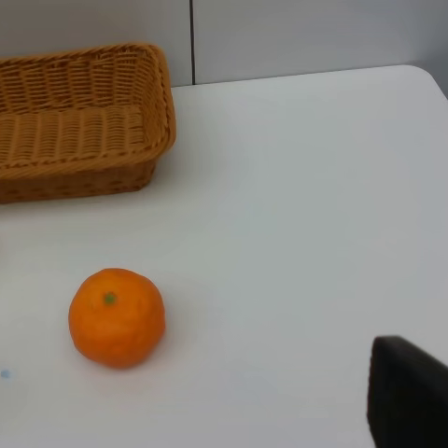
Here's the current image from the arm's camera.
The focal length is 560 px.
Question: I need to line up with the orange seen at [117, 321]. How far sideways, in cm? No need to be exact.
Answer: left 3 cm

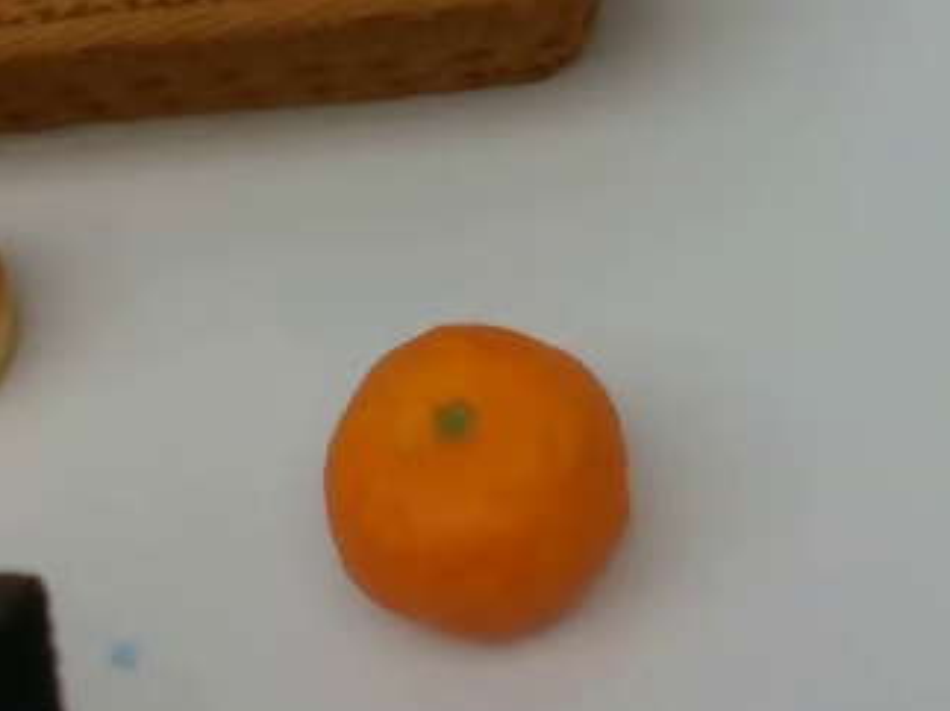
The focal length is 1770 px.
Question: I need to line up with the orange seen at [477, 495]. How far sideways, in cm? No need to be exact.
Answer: left 3 cm

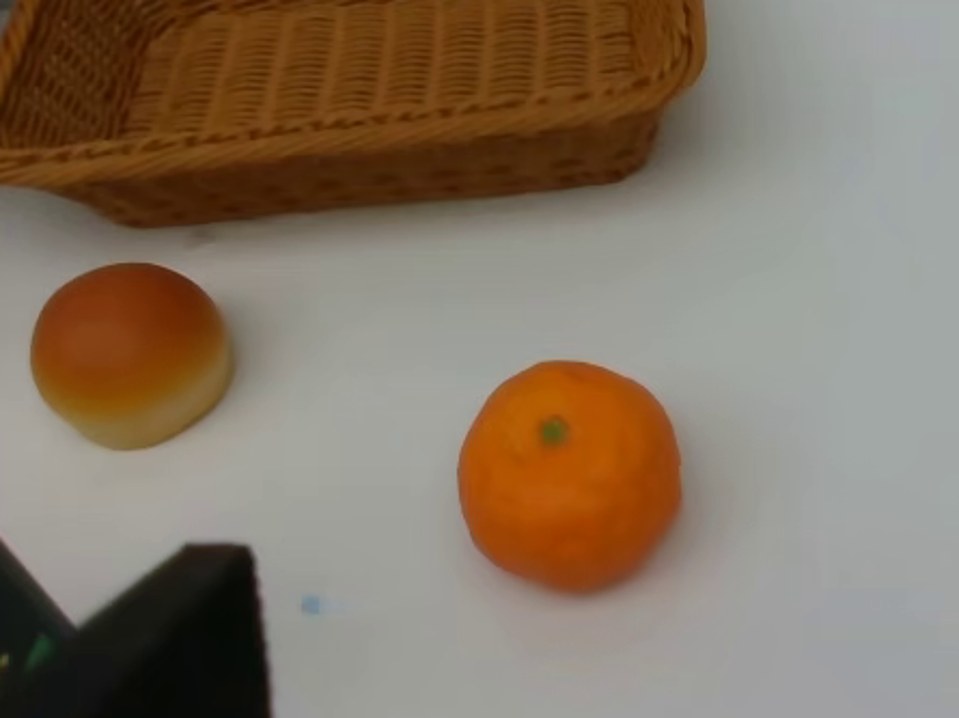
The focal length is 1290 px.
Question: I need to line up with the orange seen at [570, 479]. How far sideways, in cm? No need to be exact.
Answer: left 3 cm

